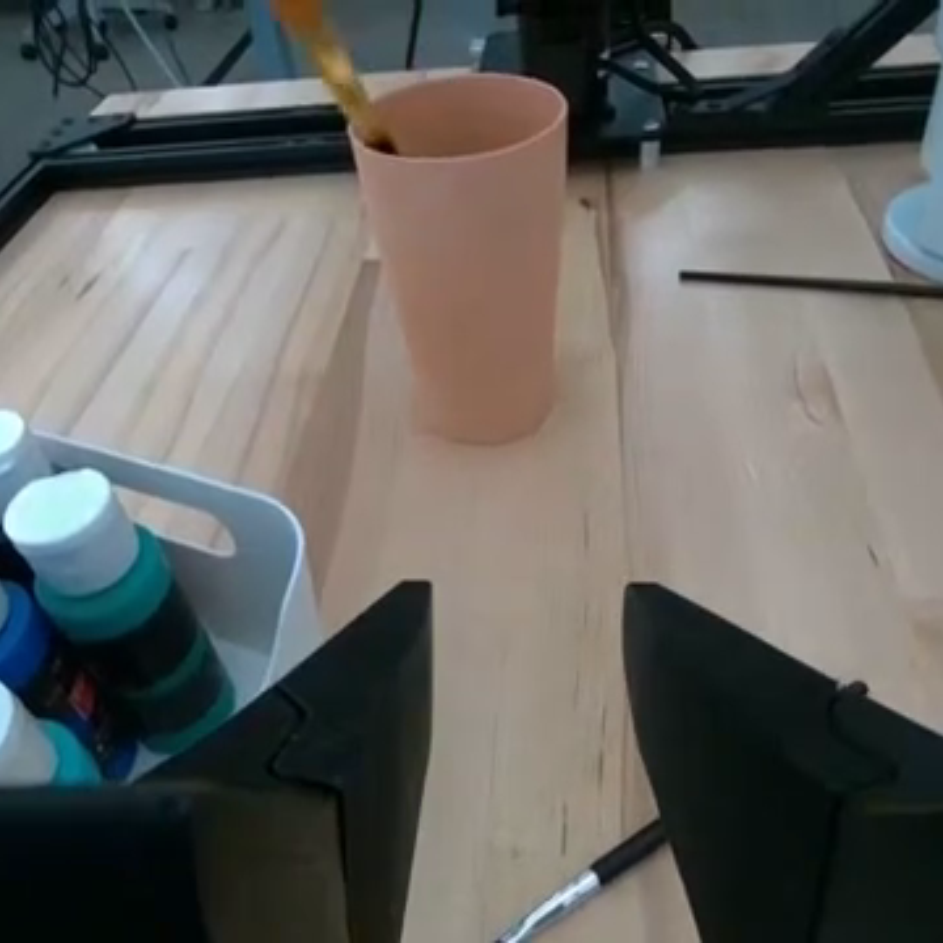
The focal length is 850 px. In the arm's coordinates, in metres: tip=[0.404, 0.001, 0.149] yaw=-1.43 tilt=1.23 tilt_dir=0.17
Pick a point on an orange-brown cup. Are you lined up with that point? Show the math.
Orange-brown cup: pixel (462, 250)
Going straight down, the gripper lands: below the picture
Error right in the picture ≈ -0.011 m
Error up in the picture ≈ 0.202 m
Picture right, in the arm's axes = (cos(yaw), sin(yaw)) = (cos(-1.43), sin(-1.43)) = (0.140, -0.990)
Picture up, in the arm's axes = (-sin(yaw), cos(yaw)) = (0.990, 0.140)
Move = error right × picture right + error up × picture up = -0.011 × (0.140, -0.990) + 0.202 × (0.990, 0.140) = (0.198, 0.039) m
New position = tip + move = (0.404, 0.001) + (0.198, 0.039) = (0.602, 0.040) m
Length of the move = √(0.198² + 0.039²) = 0.202 m
Lined up (within 0.02 m)? 0.202 ≥ 0.02, so no
